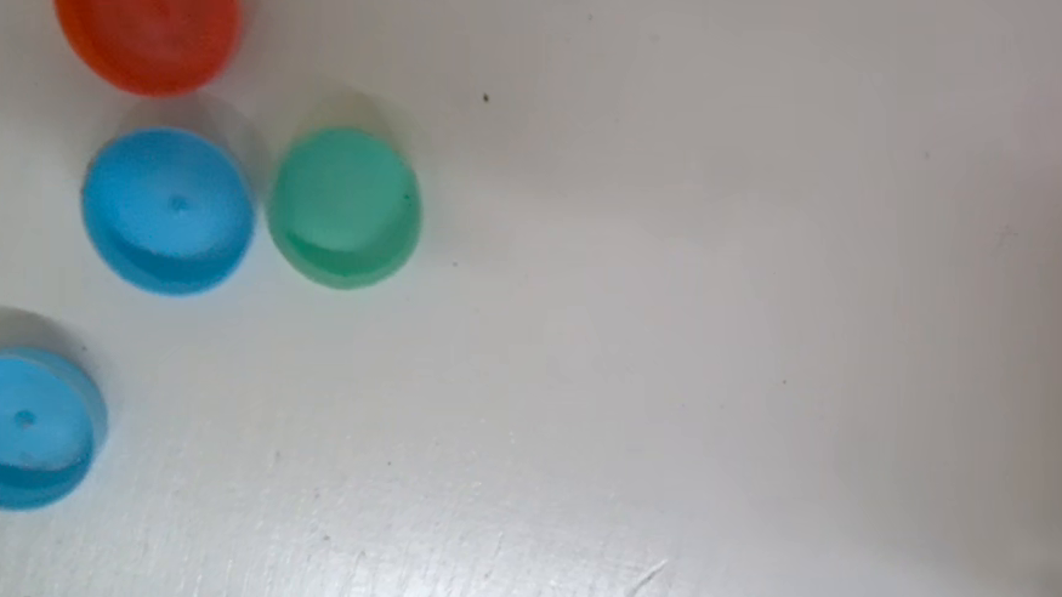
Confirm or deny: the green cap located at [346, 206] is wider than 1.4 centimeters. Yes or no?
yes

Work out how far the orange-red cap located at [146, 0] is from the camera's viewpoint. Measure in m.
Somewhere near 0.131 meters.

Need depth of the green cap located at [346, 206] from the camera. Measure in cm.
The green cap located at [346, 206] sits about 14.6 centimeters away.

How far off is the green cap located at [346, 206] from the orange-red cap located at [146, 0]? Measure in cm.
Just about 4.3 centimeters.

